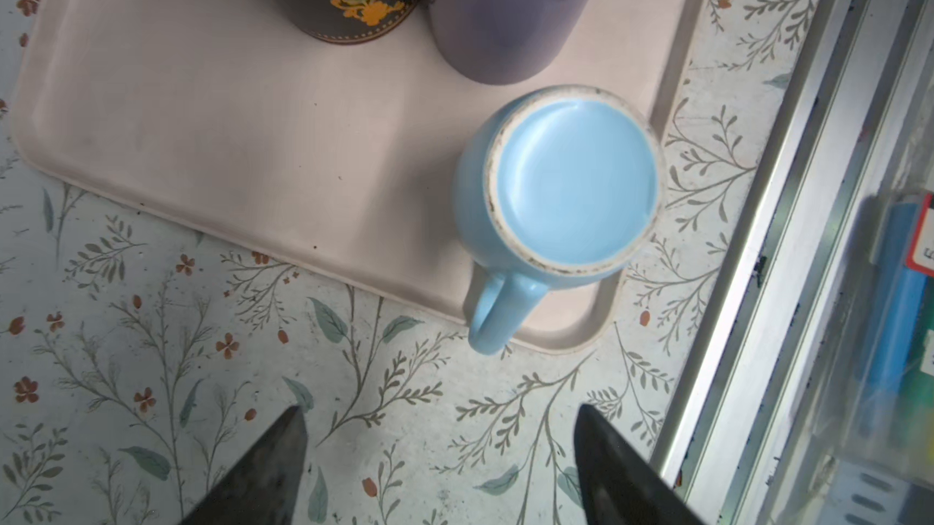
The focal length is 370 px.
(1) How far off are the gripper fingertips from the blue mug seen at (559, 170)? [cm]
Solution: 7.9 cm
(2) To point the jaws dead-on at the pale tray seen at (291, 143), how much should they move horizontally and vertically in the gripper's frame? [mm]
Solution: left: 91 mm / up: 23 mm
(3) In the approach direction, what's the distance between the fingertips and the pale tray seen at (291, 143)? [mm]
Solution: 160 mm
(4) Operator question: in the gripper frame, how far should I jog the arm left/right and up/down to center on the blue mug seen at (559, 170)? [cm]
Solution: right: 3.9 cm / up: 4.7 cm
